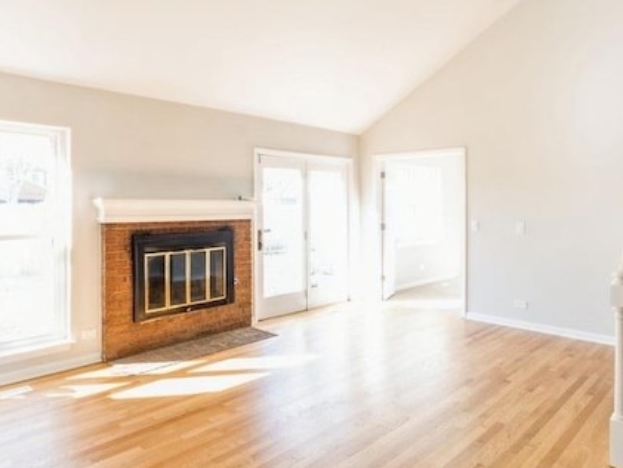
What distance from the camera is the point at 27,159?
3.66 m

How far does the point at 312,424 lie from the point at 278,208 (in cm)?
322

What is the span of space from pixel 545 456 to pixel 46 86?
424 centimetres

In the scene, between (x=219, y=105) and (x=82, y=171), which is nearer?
(x=82, y=171)

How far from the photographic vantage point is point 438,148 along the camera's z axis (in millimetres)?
5923

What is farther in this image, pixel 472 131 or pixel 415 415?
pixel 472 131

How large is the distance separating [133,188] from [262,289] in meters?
2.06

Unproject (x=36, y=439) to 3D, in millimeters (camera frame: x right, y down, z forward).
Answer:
(-1629, 1212, 2677)

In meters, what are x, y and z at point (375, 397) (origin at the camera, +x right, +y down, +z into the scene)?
(0.44, 1.15, 3.42)

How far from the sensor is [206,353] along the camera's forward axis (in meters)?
4.31

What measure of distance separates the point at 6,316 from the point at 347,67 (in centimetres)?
400

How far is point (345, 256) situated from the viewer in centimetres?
675

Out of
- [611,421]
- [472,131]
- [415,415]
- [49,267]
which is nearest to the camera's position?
[611,421]

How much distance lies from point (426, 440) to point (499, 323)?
121 inches

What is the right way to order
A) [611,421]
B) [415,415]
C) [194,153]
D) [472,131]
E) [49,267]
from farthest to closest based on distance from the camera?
[472,131]
[194,153]
[49,267]
[415,415]
[611,421]

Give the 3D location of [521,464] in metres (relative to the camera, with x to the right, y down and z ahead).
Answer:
(1.08, 1.20, 2.60)

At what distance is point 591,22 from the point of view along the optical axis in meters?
4.83

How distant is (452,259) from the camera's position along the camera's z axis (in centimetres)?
891

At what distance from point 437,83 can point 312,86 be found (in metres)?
1.66

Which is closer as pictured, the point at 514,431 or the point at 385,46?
the point at 514,431

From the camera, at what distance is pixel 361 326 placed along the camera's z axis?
541 centimetres

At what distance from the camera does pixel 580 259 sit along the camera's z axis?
16.6 ft

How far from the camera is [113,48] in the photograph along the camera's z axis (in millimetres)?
3550
